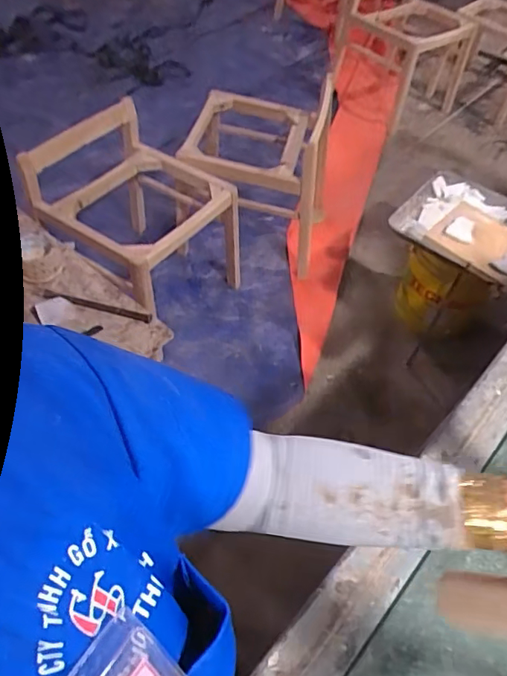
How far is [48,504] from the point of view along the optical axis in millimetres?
212

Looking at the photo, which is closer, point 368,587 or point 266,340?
point 368,587

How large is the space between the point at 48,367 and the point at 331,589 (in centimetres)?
57.9

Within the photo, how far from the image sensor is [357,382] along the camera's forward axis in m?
1.745

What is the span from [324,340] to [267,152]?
1.107 metres

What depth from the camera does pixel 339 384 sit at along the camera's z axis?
1750mm

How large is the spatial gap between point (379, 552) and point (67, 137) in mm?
1460

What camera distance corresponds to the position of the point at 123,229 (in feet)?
7.544

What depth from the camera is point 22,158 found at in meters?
1.529

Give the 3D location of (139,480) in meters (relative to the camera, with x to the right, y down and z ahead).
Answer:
(-0.055, 0.069, 0.248)

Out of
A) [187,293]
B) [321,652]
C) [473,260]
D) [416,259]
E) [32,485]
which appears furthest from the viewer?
[187,293]

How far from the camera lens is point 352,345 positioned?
1.839 m

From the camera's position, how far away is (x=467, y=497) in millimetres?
369

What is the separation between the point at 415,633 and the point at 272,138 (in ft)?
6.521

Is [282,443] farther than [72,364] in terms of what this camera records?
Yes

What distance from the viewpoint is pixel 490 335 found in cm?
169.2

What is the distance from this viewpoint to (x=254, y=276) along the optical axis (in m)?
2.060

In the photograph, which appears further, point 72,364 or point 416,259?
point 416,259

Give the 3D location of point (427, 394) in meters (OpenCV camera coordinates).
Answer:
(0.563, 0.182, 1.646)

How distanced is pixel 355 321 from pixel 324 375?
0.264 meters

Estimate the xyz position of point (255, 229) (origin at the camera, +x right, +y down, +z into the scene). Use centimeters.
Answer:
(1.1, -49.3, 231.5)

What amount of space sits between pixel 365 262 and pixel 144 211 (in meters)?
0.978

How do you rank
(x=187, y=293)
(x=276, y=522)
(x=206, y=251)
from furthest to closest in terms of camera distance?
(x=206, y=251), (x=187, y=293), (x=276, y=522)
